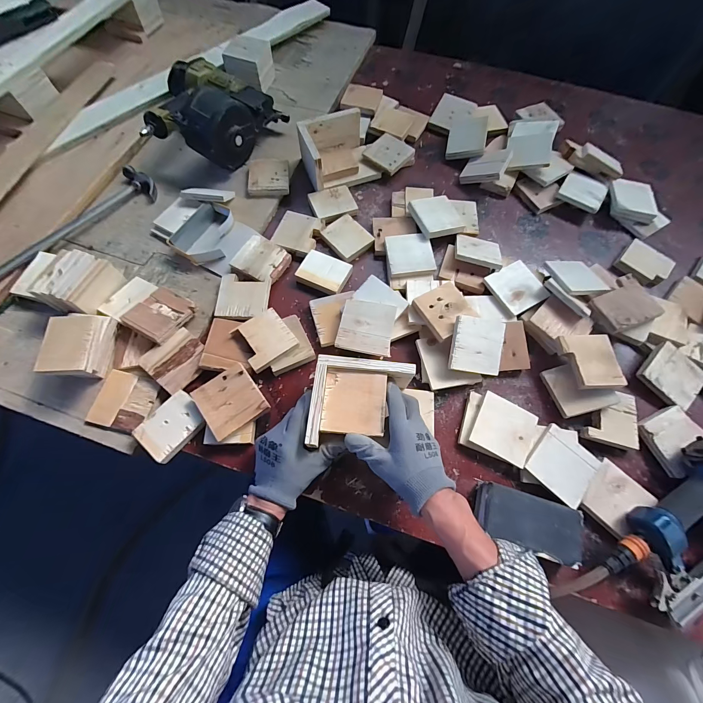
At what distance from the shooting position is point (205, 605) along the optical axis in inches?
12.47

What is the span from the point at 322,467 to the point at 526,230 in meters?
0.634

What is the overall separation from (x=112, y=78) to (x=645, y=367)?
129.0 cm

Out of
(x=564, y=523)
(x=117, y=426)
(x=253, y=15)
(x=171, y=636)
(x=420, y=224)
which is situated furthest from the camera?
(x=253, y=15)

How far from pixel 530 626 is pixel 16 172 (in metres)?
1.079

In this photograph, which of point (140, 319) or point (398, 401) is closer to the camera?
point (398, 401)

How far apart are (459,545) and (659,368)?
0.492 meters

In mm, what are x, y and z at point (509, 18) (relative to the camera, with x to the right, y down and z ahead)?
(670, -1414, 1311)

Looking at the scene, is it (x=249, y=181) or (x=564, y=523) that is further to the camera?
(x=249, y=181)

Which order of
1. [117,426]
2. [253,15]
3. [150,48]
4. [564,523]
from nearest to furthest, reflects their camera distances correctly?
[564,523], [117,426], [150,48], [253,15]

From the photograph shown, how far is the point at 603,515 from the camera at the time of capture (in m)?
0.455

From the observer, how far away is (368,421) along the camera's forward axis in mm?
426

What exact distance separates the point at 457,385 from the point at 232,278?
446 millimetres

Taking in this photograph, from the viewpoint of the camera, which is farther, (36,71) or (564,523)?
(36,71)

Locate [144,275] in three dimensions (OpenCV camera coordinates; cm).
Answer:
(-39.6, -14.6, 59.1)

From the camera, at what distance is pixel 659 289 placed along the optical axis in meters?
0.623

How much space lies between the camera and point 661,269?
1.980 ft

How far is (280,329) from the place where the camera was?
523mm

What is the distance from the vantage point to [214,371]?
0.512 m

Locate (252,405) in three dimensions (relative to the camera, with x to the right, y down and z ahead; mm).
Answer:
(-151, 82, 469)

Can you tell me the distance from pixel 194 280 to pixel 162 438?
0.294 metres

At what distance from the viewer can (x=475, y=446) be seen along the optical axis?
48.5 centimetres

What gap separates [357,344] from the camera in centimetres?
51.7
